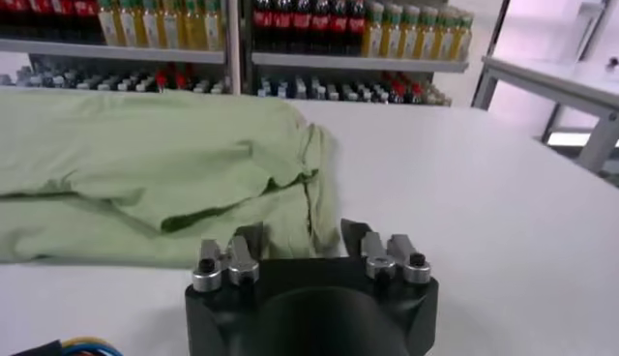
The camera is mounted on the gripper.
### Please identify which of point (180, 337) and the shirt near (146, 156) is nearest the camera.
point (180, 337)

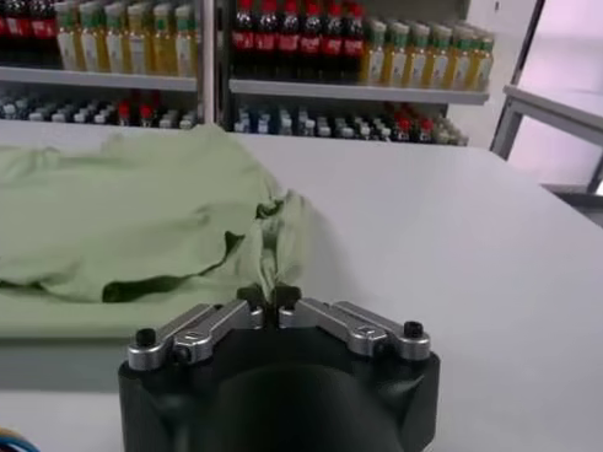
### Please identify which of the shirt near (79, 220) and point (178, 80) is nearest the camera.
the shirt near (79, 220)

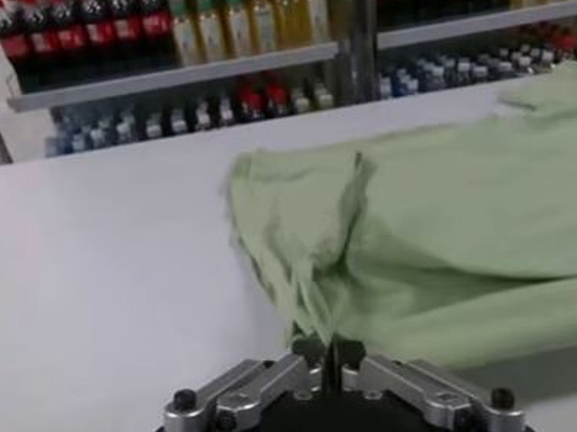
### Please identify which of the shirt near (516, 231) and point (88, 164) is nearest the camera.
the shirt near (516, 231)

